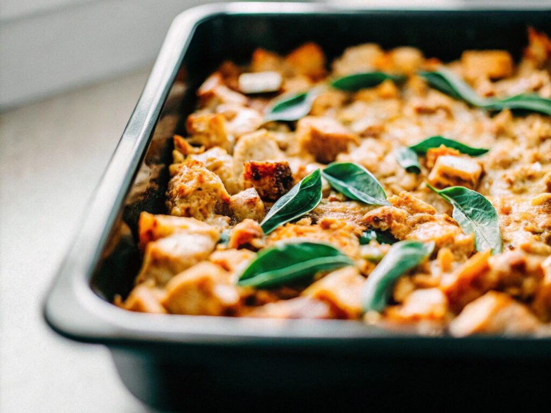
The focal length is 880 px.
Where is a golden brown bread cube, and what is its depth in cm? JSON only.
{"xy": [494, 317], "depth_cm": 33.5}
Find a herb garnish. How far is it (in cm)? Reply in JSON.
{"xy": [292, 264], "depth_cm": 36.5}
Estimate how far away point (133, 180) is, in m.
0.375
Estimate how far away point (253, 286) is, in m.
0.361
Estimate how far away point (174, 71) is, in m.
0.457
